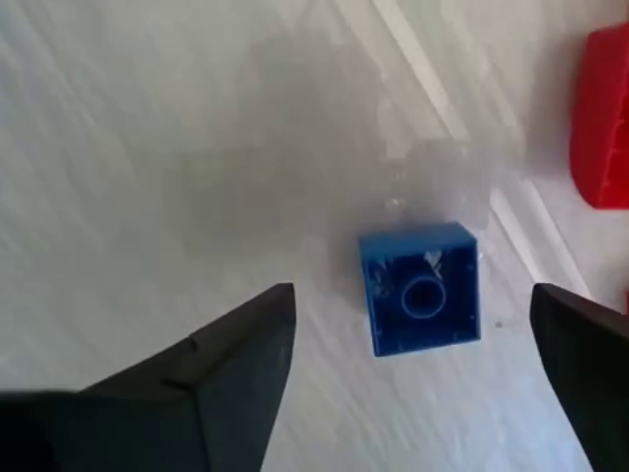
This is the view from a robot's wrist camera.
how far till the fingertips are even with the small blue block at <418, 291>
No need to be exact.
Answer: Still 13 millimetres.
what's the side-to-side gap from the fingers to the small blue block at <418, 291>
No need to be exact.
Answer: Best guess: 4 millimetres right.
